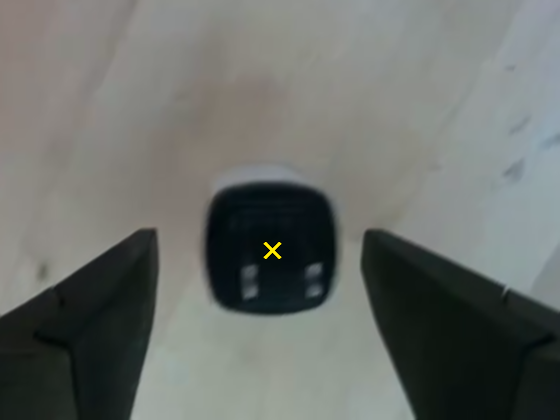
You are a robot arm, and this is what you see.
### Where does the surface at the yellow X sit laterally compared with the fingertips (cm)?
Right 0.3 cm

